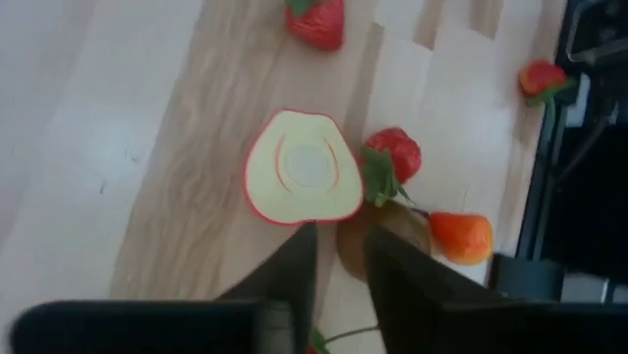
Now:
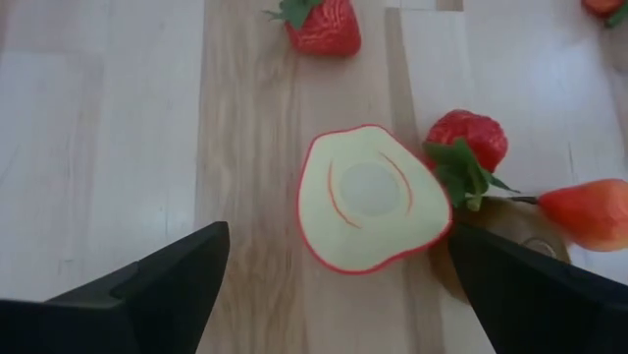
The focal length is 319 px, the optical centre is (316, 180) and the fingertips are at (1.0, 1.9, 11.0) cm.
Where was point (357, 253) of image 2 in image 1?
[282, 209]
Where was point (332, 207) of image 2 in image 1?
[274, 171]
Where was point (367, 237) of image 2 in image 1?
[293, 200]
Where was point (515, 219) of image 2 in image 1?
[404, 223]
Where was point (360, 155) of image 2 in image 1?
[309, 137]
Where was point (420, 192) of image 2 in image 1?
[344, 180]
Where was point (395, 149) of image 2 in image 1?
[338, 142]
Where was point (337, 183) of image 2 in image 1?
[284, 153]
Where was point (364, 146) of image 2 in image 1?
[315, 130]
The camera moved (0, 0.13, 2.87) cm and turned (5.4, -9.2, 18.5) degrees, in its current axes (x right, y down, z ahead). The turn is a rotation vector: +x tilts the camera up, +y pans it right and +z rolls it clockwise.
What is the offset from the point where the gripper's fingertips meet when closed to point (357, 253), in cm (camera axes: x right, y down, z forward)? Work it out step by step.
Match in image 1: (282, 209)
Lens distortion: small
Without the rotation = (282, 209) rotated by (-5.4, 9.2, -18.5) degrees = (348, 240)
Disparity in y = 240 − 253 = -13 px
Pixels from centre = 240 − 180 = 60 px
Depth = (focal length × move down − pixels from centre × move ahead) ÷ disparity = (319 × 0.13 − 60 × 2.87) ÷ (-13) = (41.47 − 172.2) ÷ (-13) = -130.73 ÷ (-13) = 10.1 cm
Right of the camera = (x − centre x) × depth ÷ focal length = (357 − 316) × 10.1 ÷ 319 = 1.3 cm
Down from the camera = (y − centre y) × depth ÷ focal length = (253 − 180) × 10.1 ÷ 319 = 2.3 cm
Offset = (right, down, depth) − fingertips = (1.3, 2.3, 10.1) − (1.0, 1.9, 11.0) = (0.3, 0.4, -0.9) cm
Between the fingers? yes
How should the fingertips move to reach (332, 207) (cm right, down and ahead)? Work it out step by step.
Match in image 1: (274, 171)
Lens distortion: small
Without the rotation = (274, 171) rotated by (-5.4, 9.2, -18.5) degrees = (329, 206)
Disparity in x = 329 − 332 = -3 px, too small to triangulate
Estimated depth ≈ 11.1 cm
Right of the camera = (x − centre x) × depth ÷ focal length = (332 − 316) × 11.1 ÷ 319 = 0.6 cm
Down from the camera = (y − centre y) × depth ÷ focal length = (207 − 180) × 11.1 ÷ 319 = 0.9 cm
Offset = (right, down, depth) − fingertips = (0.6, 0.9, 11.1) − (1.0, 1.9, 11.0) = (-0.4, -1.0, 0.1) cm
Between the fingers? yes
